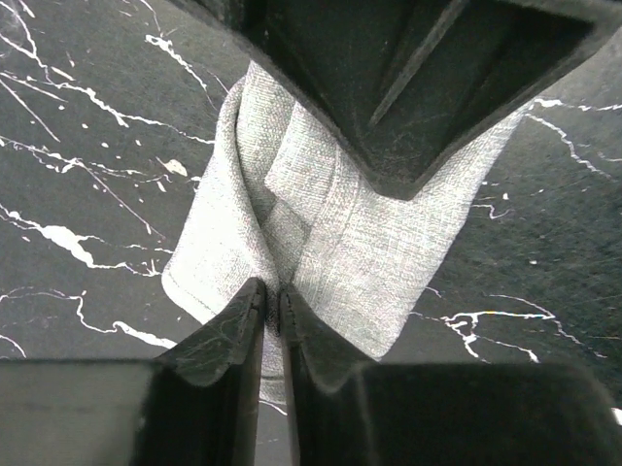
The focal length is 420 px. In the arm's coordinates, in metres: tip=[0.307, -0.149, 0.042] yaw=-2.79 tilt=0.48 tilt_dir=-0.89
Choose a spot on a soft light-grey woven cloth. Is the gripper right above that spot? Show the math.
Soft light-grey woven cloth: at (292, 222)
Where the gripper would land: (275, 271)
Error right in the image ≈ 0.006 m
Error up in the image ≈ 0.018 m
Image right, in the arm's axes = (cos(yaw), sin(yaw)) = (cos(-2.79), sin(-2.79)) = (-0.939, -0.344)
Image up, in the arm's axes = (-sin(yaw), cos(yaw)) = (0.344, -0.939)
Move = error right × image right + error up × image up = 0.006 × (-0.939, -0.344) + 0.018 × (0.344, -0.939) = (0.001, -0.019) m
New position = tip + move = (0.307, -0.149) + (0.001, -0.019) = (0.308, -0.168) m
Distance to move = √(0.001² + (-0.019)²) = 0.019 m
Lined up (within 0.02 m)? 0.019 < 0.02, so yes
